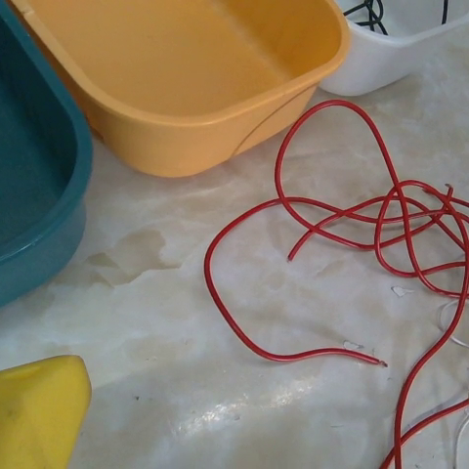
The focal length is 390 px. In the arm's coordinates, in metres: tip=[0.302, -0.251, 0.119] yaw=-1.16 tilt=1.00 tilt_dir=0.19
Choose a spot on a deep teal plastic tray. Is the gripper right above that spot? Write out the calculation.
Deep teal plastic tray: at (30, 134)
Going straight down, the gripper lands at: (209, 412)
Error right in the picture ≈ -0.111 m
Error up in the picture ≈ 0.133 m
Picture right, in the arm's axes = (cos(yaw), sin(yaw)) = (cos(-1.16), sin(-1.16)) = (0.399, -0.917)
Picture up, in the arm's axes = (-sin(yaw), cos(yaw)) = (0.917, 0.399)
Move = error right * picture right + error up * picture up = -0.111 * (0.399, -0.917) + 0.133 * (0.917, 0.399) = (0.078, 0.155) m
New position = tip + move = (0.302, -0.251) + (0.078, 0.155) = (0.380, -0.096) m
Length of the move = sqrt(0.078^2 + 0.155^2) = 0.174 m
Lined up (within 0.02 m)? 0.174 >= 0.02, so no
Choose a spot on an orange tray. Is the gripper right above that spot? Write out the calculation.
Orange tray: at (182, 83)
Going straight down, the gripper lands at: (209, 412)
Error right in the picture ≈ -0.038 m
Error up in the picture ≈ 0.201 m
Picture right, in the arm's axes = (cos(yaw), sin(yaw)) = (cos(-1.16), sin(-1.16)) = (0.399, -0.917)
Picture up, in the arm's axes = (-sin(yaw), cos(yaw)) = (0.917, 0.399)
Move = error right * picture right + error up * picture up = -0.038 * (0.399, -0.917) + 0.201 * (0.917, 0.399) = (0.169, 0.115) m
New position = tip + move = (0.302, -0.251) + (0.169, 0.115) = (0.471, -0.136) m
Length of the move = sqrt(0.169^2 + 0.115^2) = 0.204 m
Lined up (within 0.02 m)? 0.204 >= 0.02, so no
